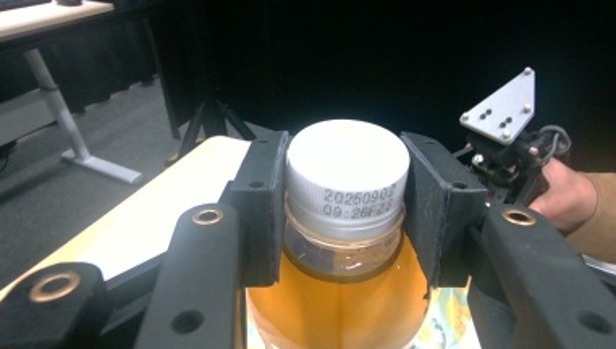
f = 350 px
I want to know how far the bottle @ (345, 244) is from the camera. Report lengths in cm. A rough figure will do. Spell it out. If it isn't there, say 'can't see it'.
Nine centimetres

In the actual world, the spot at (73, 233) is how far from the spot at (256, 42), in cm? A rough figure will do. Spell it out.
One hundred two centimetres

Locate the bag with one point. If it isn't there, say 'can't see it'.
can't see it

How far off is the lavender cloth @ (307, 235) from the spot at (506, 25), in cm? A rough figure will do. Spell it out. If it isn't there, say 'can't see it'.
can't see it

